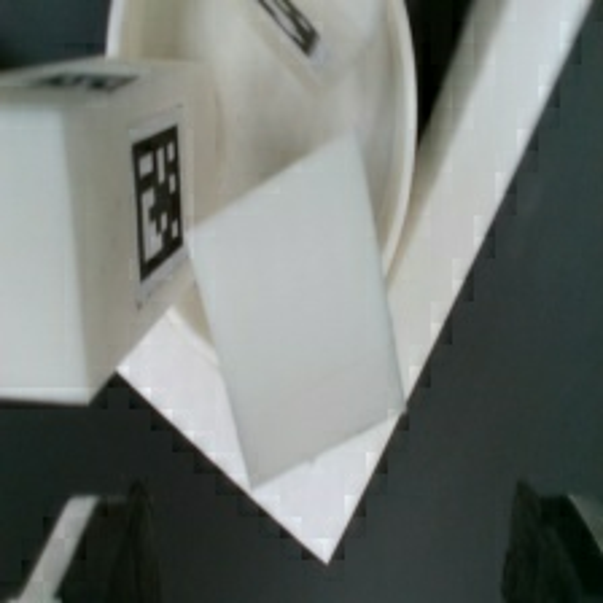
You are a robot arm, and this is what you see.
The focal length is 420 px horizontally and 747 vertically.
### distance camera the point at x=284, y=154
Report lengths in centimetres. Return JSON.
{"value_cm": 15.6}

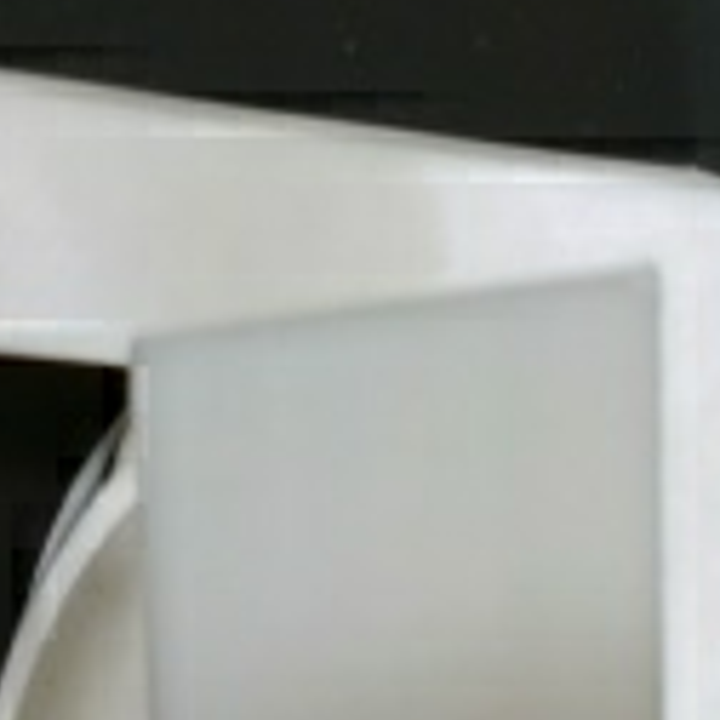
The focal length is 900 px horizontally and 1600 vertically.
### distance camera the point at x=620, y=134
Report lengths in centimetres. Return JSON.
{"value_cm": 16.3}

